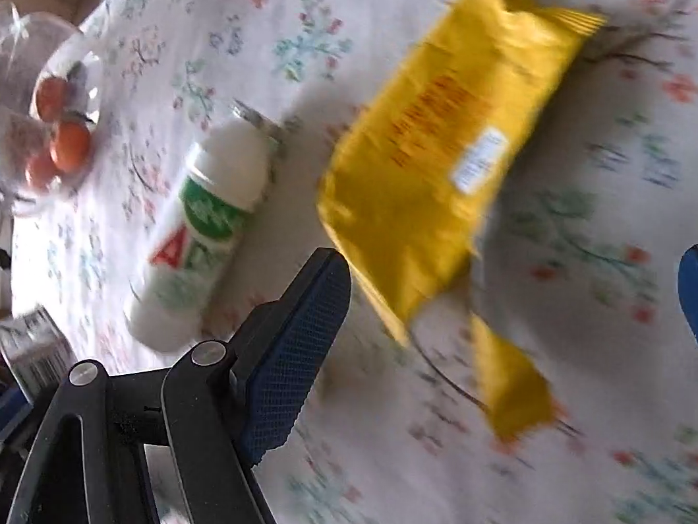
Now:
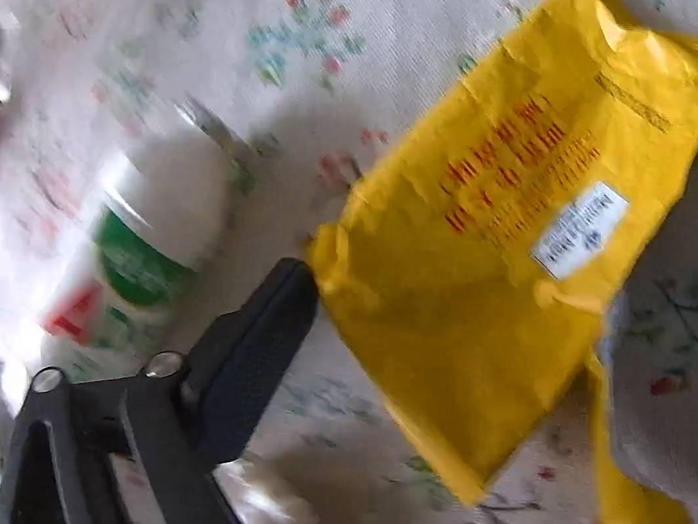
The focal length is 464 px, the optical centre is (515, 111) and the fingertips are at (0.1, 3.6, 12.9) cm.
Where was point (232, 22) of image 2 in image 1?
[264, 38]
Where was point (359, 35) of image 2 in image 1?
[348, 37]
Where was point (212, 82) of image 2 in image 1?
[254, 84]
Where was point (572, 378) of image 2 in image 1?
[461, 258]
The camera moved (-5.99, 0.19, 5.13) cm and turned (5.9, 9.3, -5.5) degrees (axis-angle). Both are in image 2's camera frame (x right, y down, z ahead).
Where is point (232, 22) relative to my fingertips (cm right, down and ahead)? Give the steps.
Match in image 1: (264, 38)
Lens distortion: large, but it has little effect on this depth
Corrected for the turn = (264, 38) rotated by (-5.9, -9.3, 5.5) degrees = (168, 51)
Shift in x = 168 - 232 = -64 px
Pixels from centre = 168 - 515 = -347 px
Depth = (focal length * move right - pixels from centre * move ahead) / shift = (464 * (-5.99) - (-347) * 5.13) / (-64) = (-2779.36 - (-1780.11)) / (-64) = -999.25 / (-64) = 15.6 cm
Right of the camera ~ -11.1 cm
Down from the camera ~ -3.5 cm
Offset = (right, down, depth) - fingertips = (-11.1, -3.5, 15.6) - (0.1, 3.6, 12.9) = (-11.2, -7.1, 2.7) cm
Would closing now pinch that exact spot? no
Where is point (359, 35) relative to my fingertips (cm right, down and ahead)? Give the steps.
Match in image 1: (348, 37)
Lens distortion: small
Corrected for the turn = (348, 37) rotated by (-5.9, -9.3, 5.5) degrees = (266, 61)
Shift in x = 266 - 359 = -93 px
Pixels from centre = 266 - 515 = -249 px
Depth = (focal length * move right - pixels from centre * move ahead) / shift = (464 * (-5.99) - (-249) * 5.13) / (-93) = (-2779.36 - (-1277.37)) / (-93) = -1501.99 / (-93) = 16.2 cm
Right of the camera ~ -5.7 cm
Down from the camera ~ -2.8 cm
Offset = (right, down, depth) - fingertips = (-5.7, -2.8, 16.2) - (0.1, 3.6, 12.9) = (-5.8, -6.4, 3.3) cm
Would closing now pinch that exact spot? no
